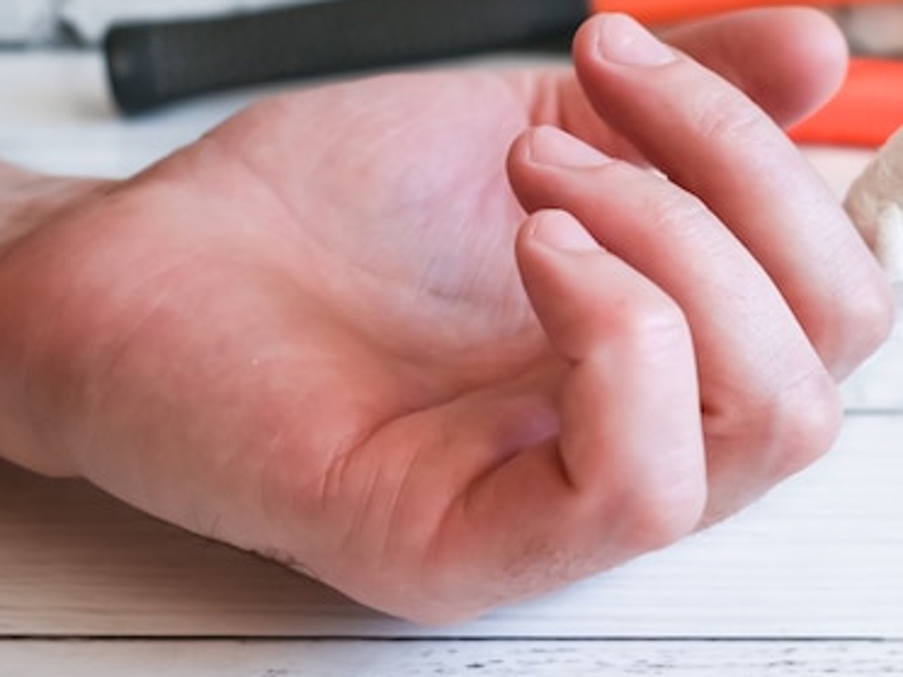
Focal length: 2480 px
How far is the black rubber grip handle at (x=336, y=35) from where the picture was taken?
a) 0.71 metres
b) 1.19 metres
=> a) 0.71 metres
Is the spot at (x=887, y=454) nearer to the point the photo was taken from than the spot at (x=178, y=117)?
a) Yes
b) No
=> a) Yes
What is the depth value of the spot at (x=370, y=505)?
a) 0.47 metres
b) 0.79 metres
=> a) 0.47 metres
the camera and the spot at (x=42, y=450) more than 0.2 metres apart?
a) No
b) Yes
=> b) Yes
